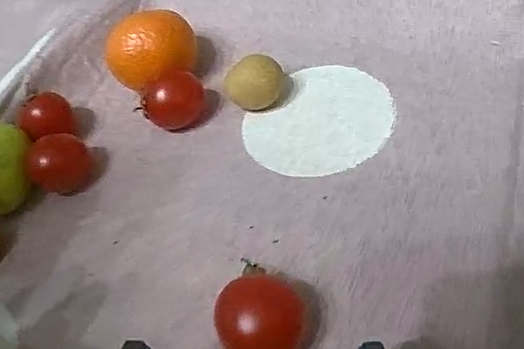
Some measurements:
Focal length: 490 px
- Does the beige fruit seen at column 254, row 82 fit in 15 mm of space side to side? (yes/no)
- no
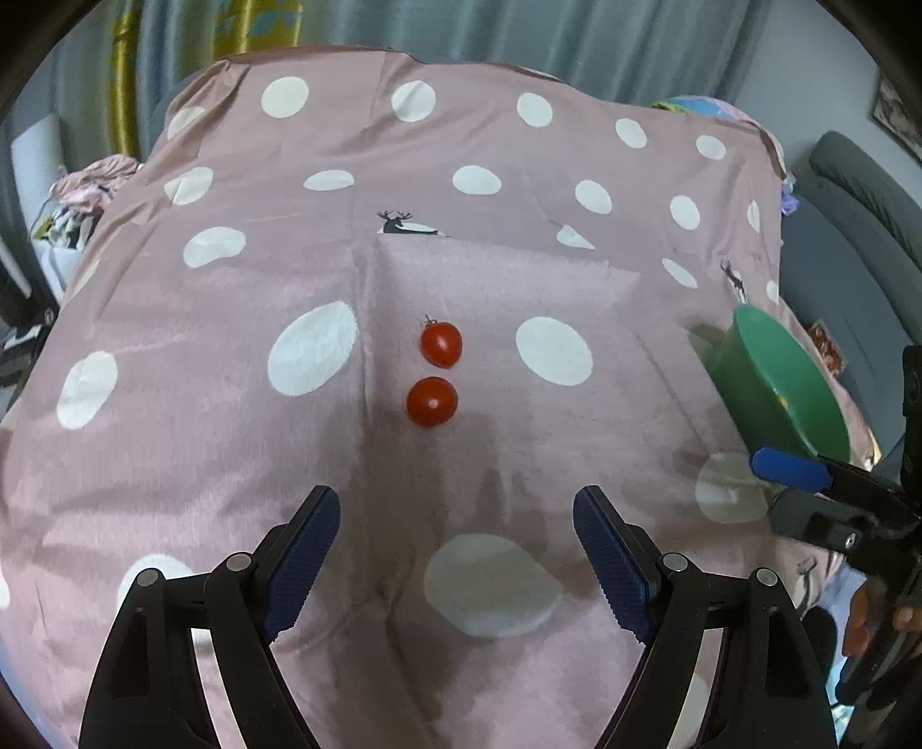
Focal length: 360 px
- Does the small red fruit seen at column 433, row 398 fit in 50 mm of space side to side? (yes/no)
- yes
